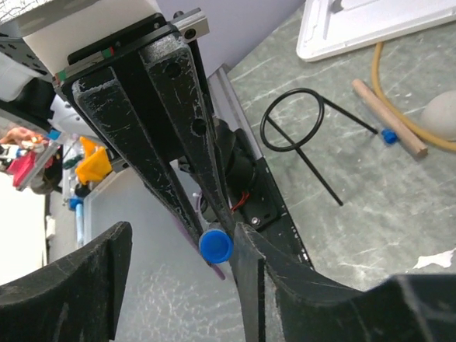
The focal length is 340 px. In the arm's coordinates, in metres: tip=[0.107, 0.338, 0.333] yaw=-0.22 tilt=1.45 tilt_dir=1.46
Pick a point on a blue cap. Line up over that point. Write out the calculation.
Blue cap: pixel (216, 245)
Going straight down, the gripper lands at: (394, 318)
Offset right in the picture ≈ 0.016 m, ignoring height (the point only appears left of the landing spot because of the viewpoint)
Offset up in the picture ≈ -0.012 m, ignoring height (the point only appears above the landing spot because of the viewpoint)
Picture right, in the arm's axes = (cos(yaw), sin(yaw)) = (cos(-0.22), sin(-0.22)) = (0.976, -0.218)
Picture up, in the arm's axes = (-sin(yaw), cos(yaw)) = (0.218, 0.976)
Move = offset right × picture right + offset up × picture up = 0.016 × (0.976, -0.218) + (-0.012) × (0.218, 0.976) = (0.013, -0.015) m
New position = tip + move = (0.107, 0.338) + (0.013, -0.015) = (0.120, 0.323) m
Distance to move = √(0.013² + (-0.015)²) = 0.01985 m
Lined up already (within 0.02 m)? 0.01985 < 0.02, so yes
